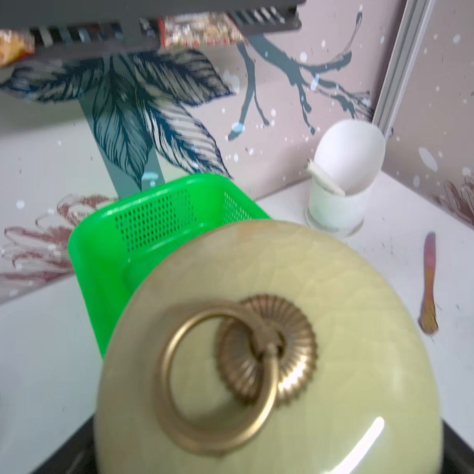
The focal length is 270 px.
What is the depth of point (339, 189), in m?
0.467
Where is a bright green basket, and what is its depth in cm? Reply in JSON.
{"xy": [125, 239], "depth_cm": 45.6}
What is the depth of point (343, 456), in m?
0.050
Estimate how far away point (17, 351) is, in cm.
37.0
